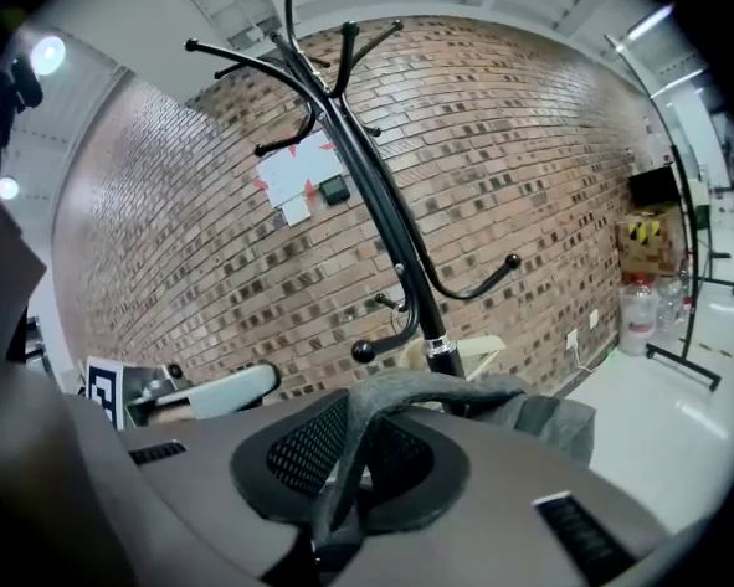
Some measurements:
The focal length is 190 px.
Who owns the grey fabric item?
Can't tell from the photo
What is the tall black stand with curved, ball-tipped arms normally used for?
It is used for hanging coats, hats and bags.
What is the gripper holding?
Can't tell; no gripper clearly visible
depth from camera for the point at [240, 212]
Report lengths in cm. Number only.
62.6
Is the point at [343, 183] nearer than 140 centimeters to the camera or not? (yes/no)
yes
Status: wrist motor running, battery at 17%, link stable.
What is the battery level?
17%
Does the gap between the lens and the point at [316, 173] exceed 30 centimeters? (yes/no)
yes
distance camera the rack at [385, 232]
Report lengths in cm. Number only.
23.2
